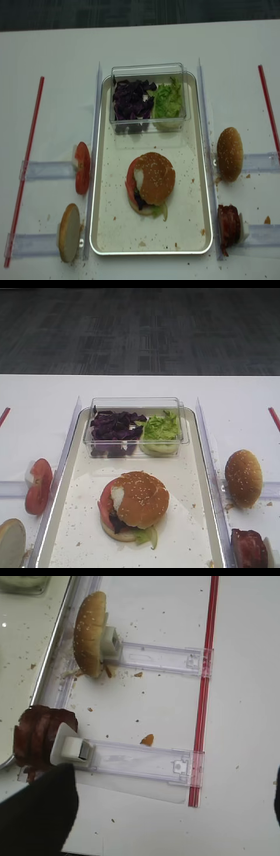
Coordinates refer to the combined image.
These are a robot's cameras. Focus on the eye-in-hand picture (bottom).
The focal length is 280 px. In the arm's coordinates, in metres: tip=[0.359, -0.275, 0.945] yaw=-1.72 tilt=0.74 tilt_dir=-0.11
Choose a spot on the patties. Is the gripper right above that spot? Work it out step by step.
Patties: pixel (38, 734)
Spot straight below the gripper: (180, 804)
Offset right in the image ≈ -0.127 m
Offset up in the image ≈ 0.057 m
Image right, in the arm's axes = (cos(yaw), sin(yaw)) = (cos(-1.72), sin(-1.72)) = (-0.149, -0.989)
Image up, in the arm's axes = (-sin(yaw), cos(yaw)) = (0.989, -0.149)
Move = offset right × image right + offset up × image up = -0.127 × (-0.149, -0.989) + 0.057 × (0.989, -0.149) = (0.075, 0.117) m
Goal = tip + move = (0.359, -0.275) + (0.075, 0.117) = (0.434, -0.158) m
Distance to move = √(0.075² + 0.117²) = 0.139 m
Lined up (within 0.02 m)? 0.139 ≥ 0.02, so no
